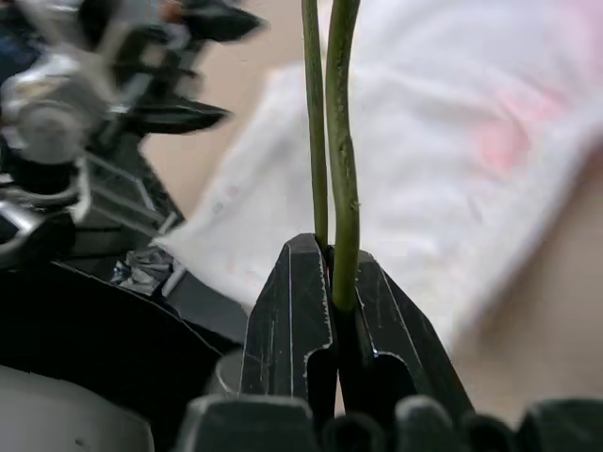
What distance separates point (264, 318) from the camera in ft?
0.209

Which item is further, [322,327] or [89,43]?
[89,43]

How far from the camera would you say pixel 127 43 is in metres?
0.250

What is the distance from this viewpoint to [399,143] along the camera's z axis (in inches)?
10.94

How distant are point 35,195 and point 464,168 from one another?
360 mm

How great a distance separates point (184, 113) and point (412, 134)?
0.172 metres

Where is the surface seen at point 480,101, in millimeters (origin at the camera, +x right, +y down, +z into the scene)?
(122, -81, 246)

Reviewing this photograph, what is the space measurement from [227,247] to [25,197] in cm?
18.7

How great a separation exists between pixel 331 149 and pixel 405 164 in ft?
0.714

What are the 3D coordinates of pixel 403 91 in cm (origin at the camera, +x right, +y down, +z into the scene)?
(8.4, -10.4, 29.4)

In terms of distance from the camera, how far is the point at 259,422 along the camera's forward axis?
0.153 ft

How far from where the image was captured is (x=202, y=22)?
0.891 feet

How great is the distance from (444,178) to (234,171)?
243 millimetres

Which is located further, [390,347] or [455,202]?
[455,202]

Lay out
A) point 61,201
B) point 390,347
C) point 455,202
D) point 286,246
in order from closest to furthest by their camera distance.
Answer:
point 390,347 < point 286,246 < point 455,202 < point 61,201

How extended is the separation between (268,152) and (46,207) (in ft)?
0.708

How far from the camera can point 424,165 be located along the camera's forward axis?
10.09 inches

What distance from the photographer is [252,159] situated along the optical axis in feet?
1.321

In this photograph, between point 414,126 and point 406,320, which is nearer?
point 406,320

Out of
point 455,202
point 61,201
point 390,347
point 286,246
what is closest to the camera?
point 390,347

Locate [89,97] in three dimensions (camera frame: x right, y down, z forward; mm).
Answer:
(-154, -94, 276)

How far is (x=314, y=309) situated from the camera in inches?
2.45

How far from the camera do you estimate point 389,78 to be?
0.309 m
